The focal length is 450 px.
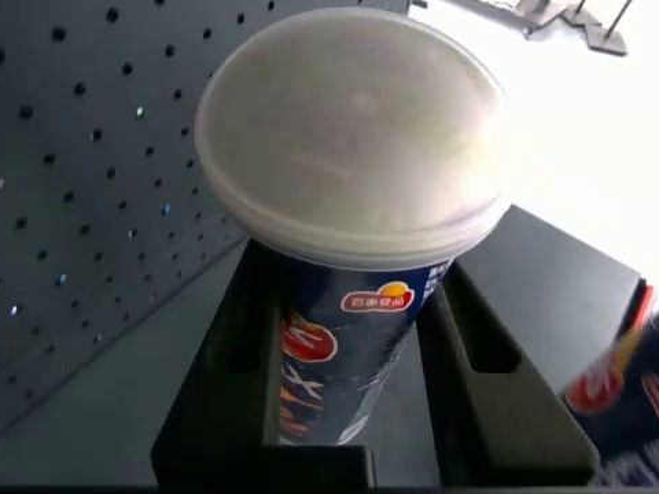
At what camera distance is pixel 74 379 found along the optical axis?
1.010 feet

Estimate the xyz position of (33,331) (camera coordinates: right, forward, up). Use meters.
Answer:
(-0.180, 0.268, -0.052)

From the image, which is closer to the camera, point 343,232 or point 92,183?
point 343,232

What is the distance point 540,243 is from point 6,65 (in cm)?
41.3

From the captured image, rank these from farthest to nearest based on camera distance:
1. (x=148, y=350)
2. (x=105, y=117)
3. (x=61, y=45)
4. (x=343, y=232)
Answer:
(x=148, y=350) → (x=105, y=117) → (x=61, y=45) → (x=343, y=232)

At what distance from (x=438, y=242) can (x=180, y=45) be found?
0.741 ft

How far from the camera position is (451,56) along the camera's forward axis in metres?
0.090

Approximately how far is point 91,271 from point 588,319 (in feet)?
1.231

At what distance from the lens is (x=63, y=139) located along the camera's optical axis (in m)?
0.219

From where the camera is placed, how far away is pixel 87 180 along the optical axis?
24.1cm

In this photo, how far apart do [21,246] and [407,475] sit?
26.2 cm

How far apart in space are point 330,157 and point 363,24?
0.035 metres

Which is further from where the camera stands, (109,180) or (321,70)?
(109,180)

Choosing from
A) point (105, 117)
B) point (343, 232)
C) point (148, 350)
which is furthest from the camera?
point (148, 350)

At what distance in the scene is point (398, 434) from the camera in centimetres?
30.3

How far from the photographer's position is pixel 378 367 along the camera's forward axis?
11.4cm

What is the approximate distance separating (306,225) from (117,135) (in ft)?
0.688

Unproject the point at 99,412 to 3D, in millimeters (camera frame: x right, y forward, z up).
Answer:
(-154, 295, -111)

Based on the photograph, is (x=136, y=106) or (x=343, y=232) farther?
(x=136, y=106)

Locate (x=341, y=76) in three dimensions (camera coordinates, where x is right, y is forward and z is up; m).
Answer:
(0.002, 0.085, 0.032)

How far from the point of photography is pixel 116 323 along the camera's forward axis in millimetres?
318

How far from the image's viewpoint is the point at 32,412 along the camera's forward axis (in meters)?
0.290

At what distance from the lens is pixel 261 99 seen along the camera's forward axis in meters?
0.084
